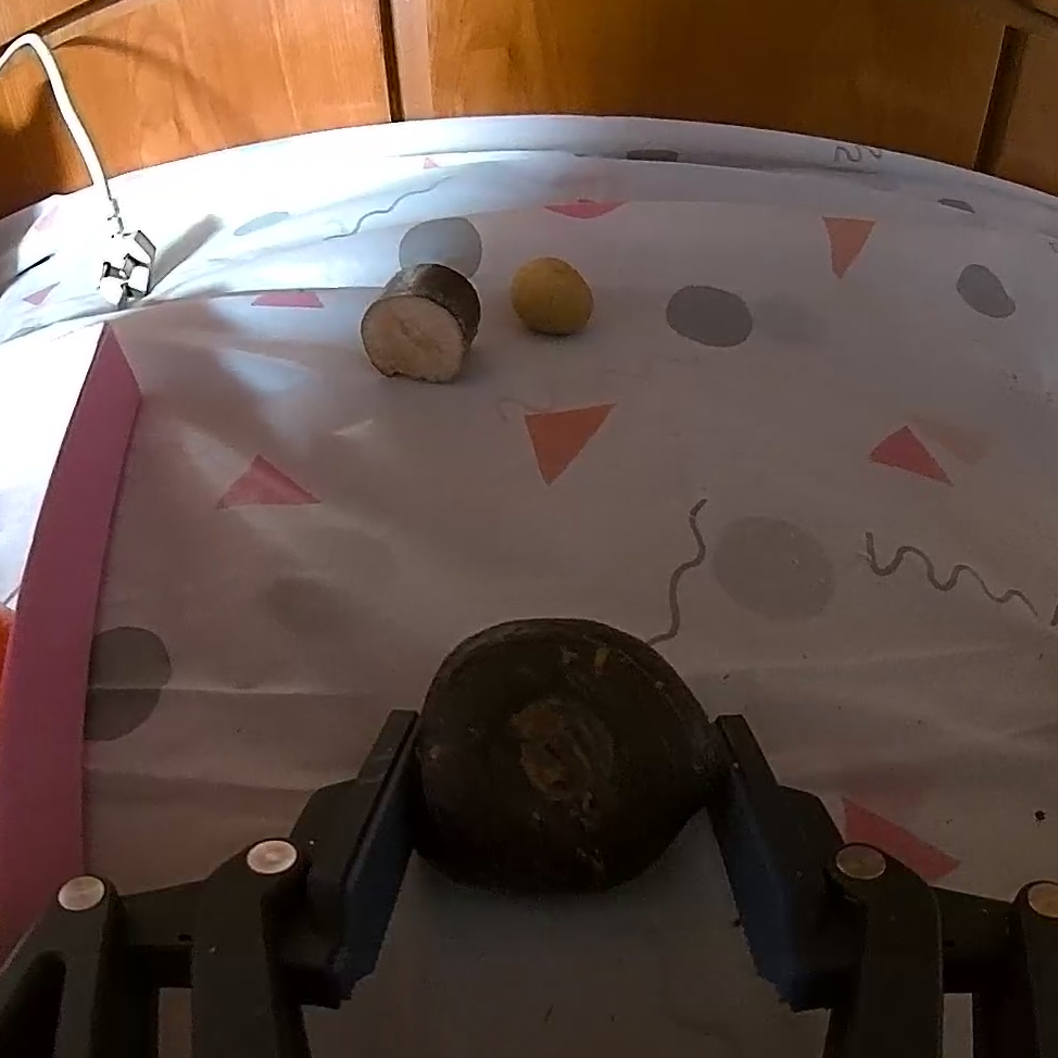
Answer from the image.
width (the dark fruit at column 569, row 760): 46 mm.
nearer of the dark fruit at column 569, row 760 and the small yellow round fruit at column 551, row 296: The dark fruit.
3D distance between the small yellow round fruit at column 551, row 296 and the dark fruit at column 569, row 760: 158 mm.
